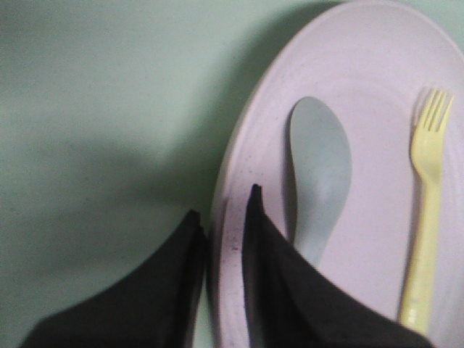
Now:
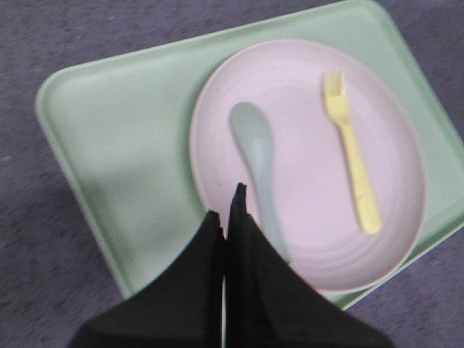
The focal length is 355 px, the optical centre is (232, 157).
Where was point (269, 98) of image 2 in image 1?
[348, 104]
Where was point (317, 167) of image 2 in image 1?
[378, 238]
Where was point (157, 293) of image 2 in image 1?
on the gripper
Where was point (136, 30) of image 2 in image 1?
out of view
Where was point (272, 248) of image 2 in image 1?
on the gripper
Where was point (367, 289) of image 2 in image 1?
out of view
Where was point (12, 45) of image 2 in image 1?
out of view
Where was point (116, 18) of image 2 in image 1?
out of view
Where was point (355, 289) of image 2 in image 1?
out of view
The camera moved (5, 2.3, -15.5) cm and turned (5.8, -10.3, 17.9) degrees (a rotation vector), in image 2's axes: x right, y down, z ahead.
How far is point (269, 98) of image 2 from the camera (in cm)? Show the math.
Same point in image 1: (348, 104)
Lens distortion: small
Corrected for the turn = (348, 104) rotated by (-5.8, 10.3, -17.9) degrees = (402, 92)
Parallax in x = 402 - 269 = 133 px
Pixels from centre = 402 - 232 = 170 px
Depth = (focal length · move right - pixels from centre · move ahead) / parallax = (355 · 5 - 170 · (-15.5)) / 133 = (1775 - (-2635)) / 133 = 4410 / 133 = 33.2 cm
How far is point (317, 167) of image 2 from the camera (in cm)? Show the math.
Same point in image 1: (378, 238)
Lens distortion: small
Corrected for the turn = (378, 238) rotated by (-5.8, 10.3, -17.9) degrees = (490, 220)
Parallax in x = 490 - 317 = 173 px
Pixels from centre = 490 - 232 = 258 px
Depth = (focal length · move right - pixels from centre · move ahead) / parallax = (355 · 5 - 258 · (-15.5)) / 173 = (1775 - (-3999)) / 173 = 5774 / 173 = 33.4 cm
